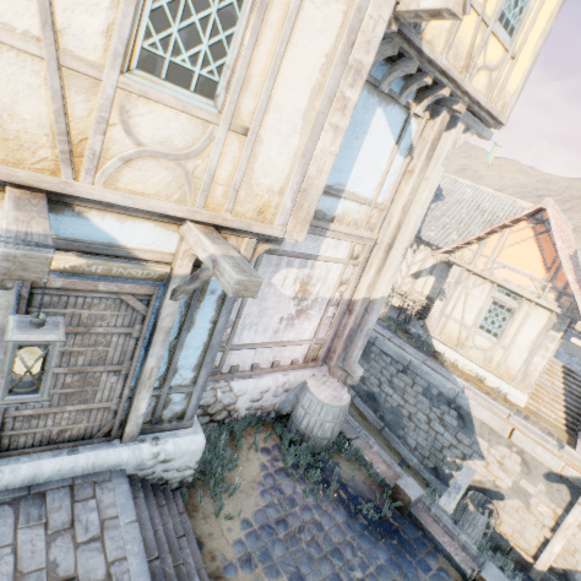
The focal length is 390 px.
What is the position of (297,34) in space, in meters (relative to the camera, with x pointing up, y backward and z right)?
(2.55, -3.70, 0.07)

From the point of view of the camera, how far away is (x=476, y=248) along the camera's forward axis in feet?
43.1

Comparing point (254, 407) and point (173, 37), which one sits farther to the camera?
point (254, 407)

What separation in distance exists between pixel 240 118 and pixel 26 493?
449 cm

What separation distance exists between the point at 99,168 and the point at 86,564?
3739mm

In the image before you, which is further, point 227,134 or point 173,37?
point 227,134

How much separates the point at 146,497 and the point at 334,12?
5.98 metres

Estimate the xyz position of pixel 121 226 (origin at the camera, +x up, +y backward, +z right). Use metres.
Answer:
(0.66, -4.05, -1.65)

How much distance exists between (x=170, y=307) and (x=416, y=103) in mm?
5238

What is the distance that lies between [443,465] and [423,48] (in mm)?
12091

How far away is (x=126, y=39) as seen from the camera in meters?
3.11

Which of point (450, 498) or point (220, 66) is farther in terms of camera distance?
point (450, 498)

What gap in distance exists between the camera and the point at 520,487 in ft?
36.6

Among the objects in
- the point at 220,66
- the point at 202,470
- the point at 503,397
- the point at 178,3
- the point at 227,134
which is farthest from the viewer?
the point at 503,397

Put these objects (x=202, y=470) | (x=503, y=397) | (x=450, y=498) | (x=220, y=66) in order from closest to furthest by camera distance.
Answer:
(x=220, y=66) < (x=202, y=470) < (x=450, y=498) < (x=503, y=397)

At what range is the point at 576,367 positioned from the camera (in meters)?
13.9

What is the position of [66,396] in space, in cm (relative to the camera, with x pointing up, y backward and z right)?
(-112, -464, -239)

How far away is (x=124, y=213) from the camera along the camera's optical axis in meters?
3.95

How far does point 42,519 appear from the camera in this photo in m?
4.46

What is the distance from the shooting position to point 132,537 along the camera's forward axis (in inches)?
179

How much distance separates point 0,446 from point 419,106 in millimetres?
7327

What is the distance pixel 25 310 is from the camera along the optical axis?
3967 mm

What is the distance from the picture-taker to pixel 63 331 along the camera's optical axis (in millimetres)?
2834
